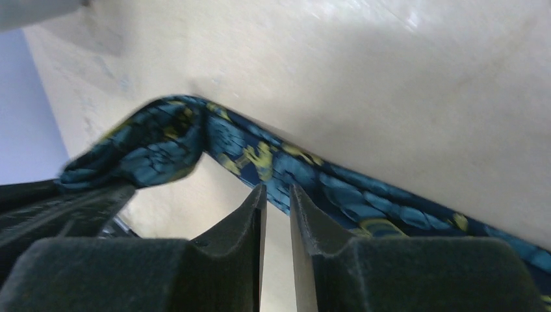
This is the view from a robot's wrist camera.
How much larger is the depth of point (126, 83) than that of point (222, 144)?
Taking point (222, 144) as the reference, point (126, 83) is farther away by 0.081m.
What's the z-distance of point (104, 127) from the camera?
Looking through the camera, point (104, 127) is about 0.353m away.
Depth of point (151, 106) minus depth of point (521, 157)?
The front-to-back separation from point (521, 157) back to point (151, 106) is 0.078m.
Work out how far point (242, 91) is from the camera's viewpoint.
From where the picture was taken, point (242, 91) is about 0.172m away.
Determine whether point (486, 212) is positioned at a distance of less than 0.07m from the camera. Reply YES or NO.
NO
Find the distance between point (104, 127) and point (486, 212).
As the crow flies, point (104, 127) to point (486, 212) is 0.394m.
